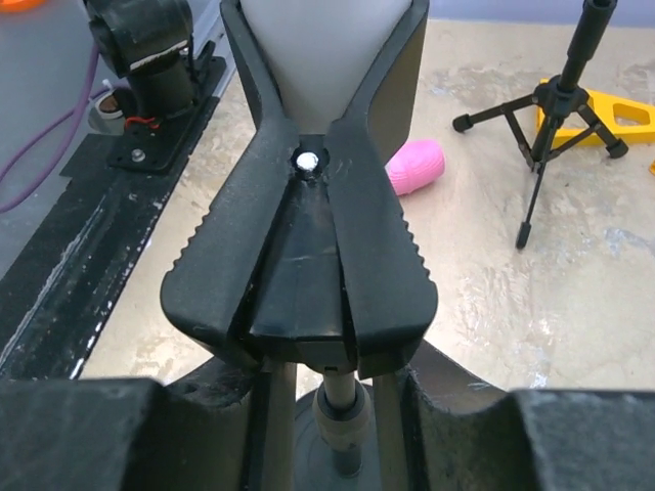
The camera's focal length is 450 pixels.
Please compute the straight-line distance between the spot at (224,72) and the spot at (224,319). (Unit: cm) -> approx. 56.1 centimeters
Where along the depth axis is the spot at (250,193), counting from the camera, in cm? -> approx. 8.2 centimeters
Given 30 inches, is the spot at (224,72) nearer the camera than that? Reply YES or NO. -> YES
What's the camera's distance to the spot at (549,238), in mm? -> approx. 385 millimeters
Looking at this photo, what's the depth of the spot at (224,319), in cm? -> approx. 6.9 centimeters
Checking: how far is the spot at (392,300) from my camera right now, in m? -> approx. 0.067 meters
